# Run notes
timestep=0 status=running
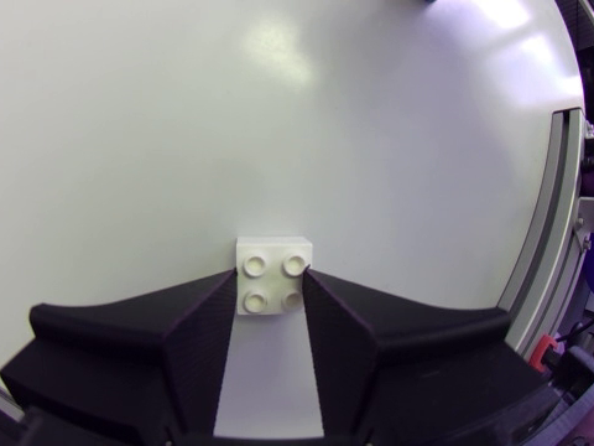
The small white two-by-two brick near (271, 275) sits 121 mm from the camera.
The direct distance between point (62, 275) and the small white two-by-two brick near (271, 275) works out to 115 mm.
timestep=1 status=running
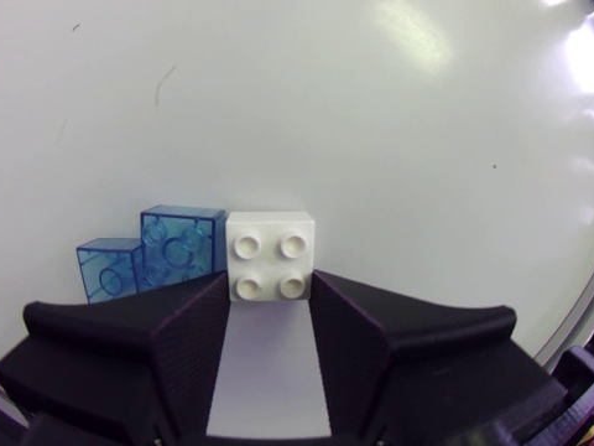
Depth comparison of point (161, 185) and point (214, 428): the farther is point (214, 428).
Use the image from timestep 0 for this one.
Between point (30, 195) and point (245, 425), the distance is 189 mm.
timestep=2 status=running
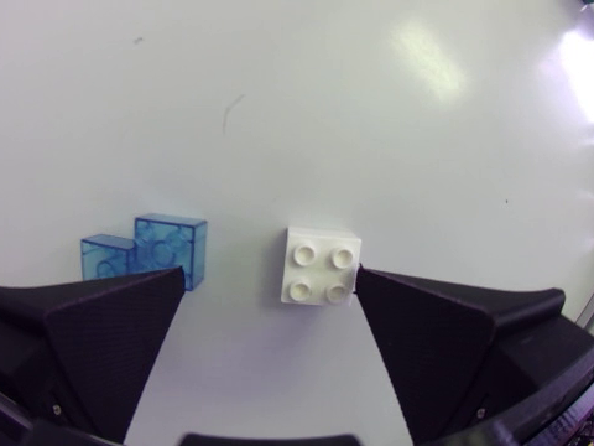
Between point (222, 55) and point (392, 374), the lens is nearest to point (392, 374).
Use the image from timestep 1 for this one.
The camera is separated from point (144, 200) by 112 mm.
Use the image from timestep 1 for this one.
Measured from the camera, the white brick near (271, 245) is 101 mm away.
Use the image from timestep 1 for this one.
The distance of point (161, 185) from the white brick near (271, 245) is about 56 mm.
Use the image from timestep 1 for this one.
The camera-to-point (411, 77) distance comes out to 108 mm.
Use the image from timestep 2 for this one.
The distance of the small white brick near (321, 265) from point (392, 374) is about 58 mm.
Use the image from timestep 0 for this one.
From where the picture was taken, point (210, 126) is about 120 mm away.
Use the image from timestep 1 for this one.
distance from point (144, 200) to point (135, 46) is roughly 75 mm
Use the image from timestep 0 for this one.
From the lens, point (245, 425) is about 144 mm away.
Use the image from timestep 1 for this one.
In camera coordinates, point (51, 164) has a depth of 105 mm.
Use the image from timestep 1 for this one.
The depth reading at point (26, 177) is 105 mm.
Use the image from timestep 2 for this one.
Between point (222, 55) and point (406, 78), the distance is 97 mm.
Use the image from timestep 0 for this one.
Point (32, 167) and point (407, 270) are 220 mm apart.
